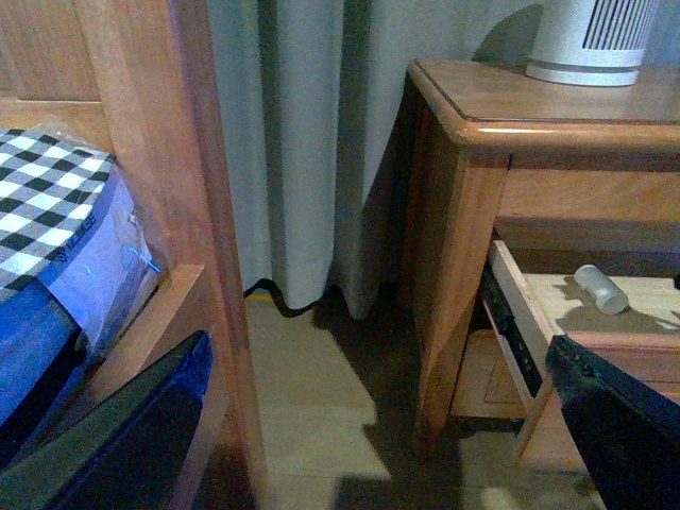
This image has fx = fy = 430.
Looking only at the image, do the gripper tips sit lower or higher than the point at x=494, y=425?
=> In the image, the gripper tips appear higher than the point at x=494, y=425.
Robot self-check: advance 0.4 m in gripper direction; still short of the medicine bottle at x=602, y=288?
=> Nope
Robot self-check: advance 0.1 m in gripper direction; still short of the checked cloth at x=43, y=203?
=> Yep
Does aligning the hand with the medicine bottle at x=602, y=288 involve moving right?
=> Yep
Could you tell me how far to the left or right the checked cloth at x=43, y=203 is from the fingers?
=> About 7 in to the left.
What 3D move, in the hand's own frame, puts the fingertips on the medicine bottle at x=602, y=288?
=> It's 9 in to the right, 6 in down and 10 in forward.
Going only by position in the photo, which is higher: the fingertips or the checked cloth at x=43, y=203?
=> The checked cloth at x=43, y=203 is higher in the photo.
